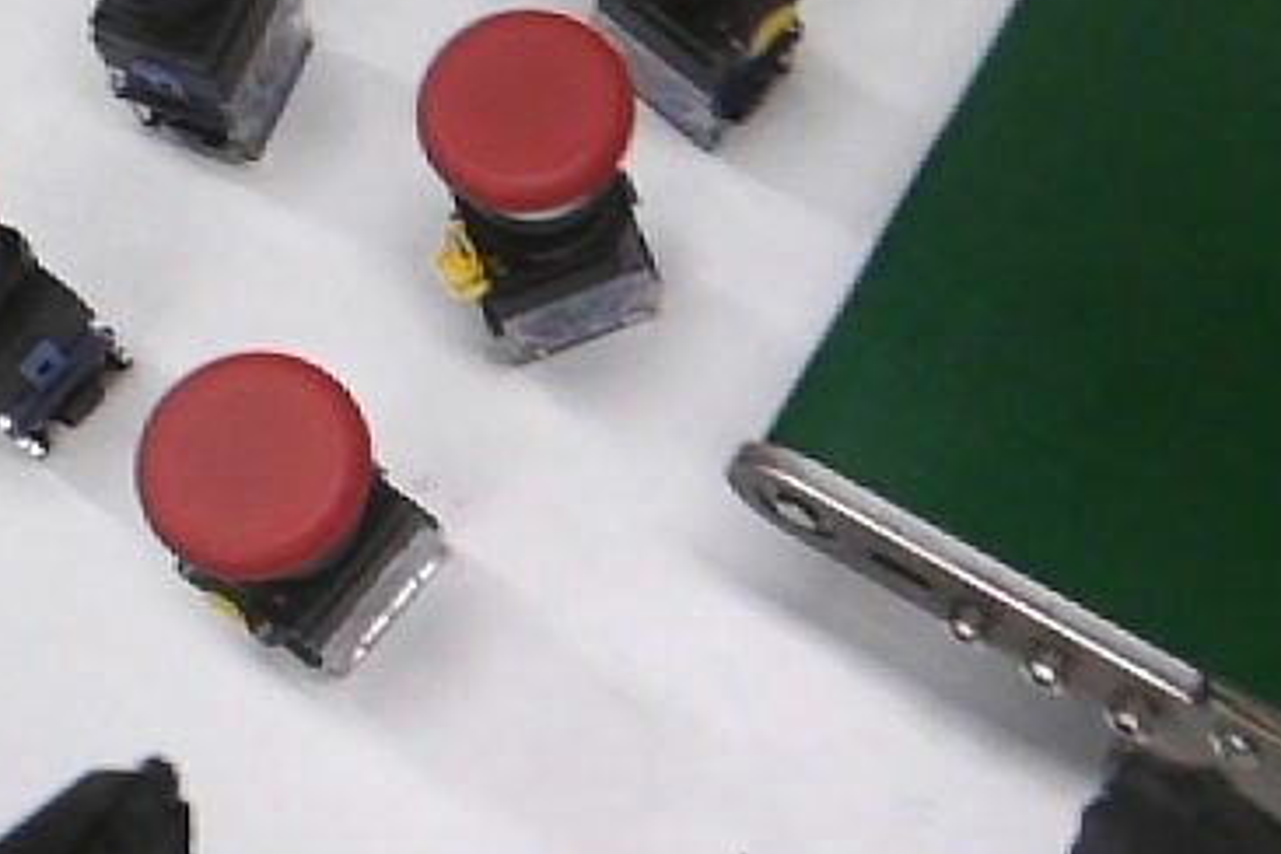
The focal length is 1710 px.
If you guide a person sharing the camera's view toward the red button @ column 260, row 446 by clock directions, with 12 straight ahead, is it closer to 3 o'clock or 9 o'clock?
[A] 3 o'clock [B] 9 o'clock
[B] 9 o'clock
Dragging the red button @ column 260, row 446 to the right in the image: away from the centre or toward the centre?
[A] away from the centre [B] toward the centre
[B] toward the centre
